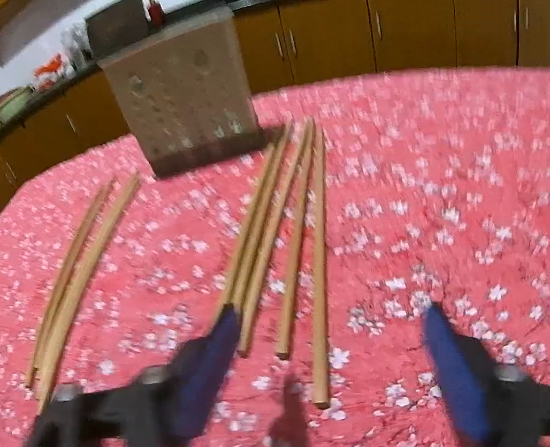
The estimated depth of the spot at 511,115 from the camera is 27.7 centimeters.
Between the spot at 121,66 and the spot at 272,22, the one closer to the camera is the spot at 121,66.
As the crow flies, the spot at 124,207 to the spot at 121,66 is 14.3 centimeters.
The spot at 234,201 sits 27.5 centimeters from the camera.
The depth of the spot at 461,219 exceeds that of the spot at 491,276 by 3.8 centimeters.
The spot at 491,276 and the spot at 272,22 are 137.2 centimeters apart.
